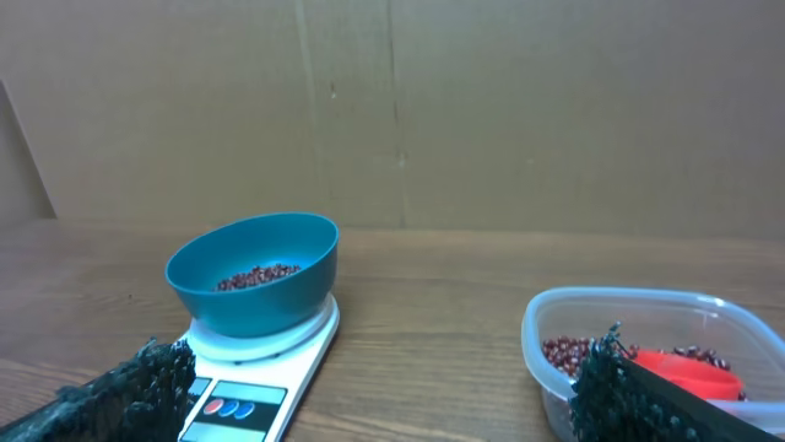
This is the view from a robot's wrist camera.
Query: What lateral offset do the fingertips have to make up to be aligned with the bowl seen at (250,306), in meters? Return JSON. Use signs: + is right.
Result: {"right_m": -0.116}
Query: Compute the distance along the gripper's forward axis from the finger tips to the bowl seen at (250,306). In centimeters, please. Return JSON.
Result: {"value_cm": 19.8}
